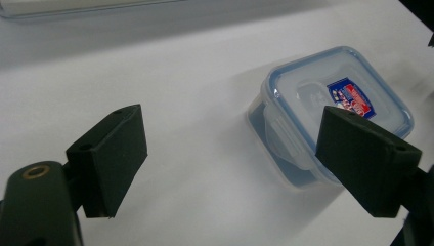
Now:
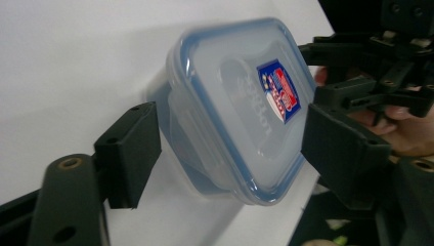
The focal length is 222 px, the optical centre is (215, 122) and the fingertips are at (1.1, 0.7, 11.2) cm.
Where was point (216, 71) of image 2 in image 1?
[294, 91]
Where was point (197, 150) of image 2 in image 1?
[285, 144]
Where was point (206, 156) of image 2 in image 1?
[291, 147]
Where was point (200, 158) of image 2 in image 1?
[287, 150]
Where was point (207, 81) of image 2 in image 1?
[288, 98]
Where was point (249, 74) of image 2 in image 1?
[320, 91]
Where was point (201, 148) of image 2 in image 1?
[287, 141]
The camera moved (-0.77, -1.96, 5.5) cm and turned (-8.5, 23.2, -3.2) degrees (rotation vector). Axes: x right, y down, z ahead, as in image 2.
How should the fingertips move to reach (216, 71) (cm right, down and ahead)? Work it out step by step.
Same point in image 1: (294, 91)
Lens distortion: small
Without the rotation = (294, 91) rotated by (8.5, -23.2, 3.2) degrees = (204, 61)
Parallax in x = 204 - 216 = -12 px
Pixels from centre = 204 - 215 = -11 px
Depth = (focal length * move right - pixels from centre * move ahead) / parallax = (222 * (-0.77) - (-11) * 5.5) / (-12) = (-170.94 - (-60.5)) / (-12) = -110.44 / (-12) = 9.2 cm
Right of the camera = (x - centre x) * depth / focal length = (216 - 215) * 9.2 / 222 = 0.0 cm
Down from the camera = (y - centre y) * depth / focal length = (71 - 122) * 9.2 / 222 = -2.1 cm
From the fingertips = (right, down, depth) - fingertips = (0.0, -2.1, 9.2) - (1.1, 0.7, 11.2) = (-1.1, -2.8, -2.0) cm
Would closing now pinch that exact spot? no
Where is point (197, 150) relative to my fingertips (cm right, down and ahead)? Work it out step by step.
Same point in image 1: (285, 144)
Lens distortion: small
Without the rotation = (285, 144) rotated by (8.5, -23.2, 3.2) degrees = (192, 112)
Parallax in y = 112 - 150 = -38 px
Pixels from centre = 112 - 122 = -10 px
Depth = (focal length * move down - pixels from centre * move ahead) / parallax = (222 * (-1.96) - (-10) * 5.5) / (-38) = (-435.12 - (-55)) / (-38) = -380.12 / (-38) = 10.0 cm
Right of the camera = (x - centre x) * depth / focal length = (197 - 215) * 10.0 / 222 = -0.8 cm
Down from the camera = (y - centre y) * depth / focal length = (150 - 122) * 10.0 / 222 = 1.3 cm
From the fingertips = (right, down, depth) - fingertips = (-0.8, 1.3, 10.0) - (1.1, 0.7, 11.2) = (-1.9, 0.6, -1.2) cm
Would closing now pinch that exact spot? yes
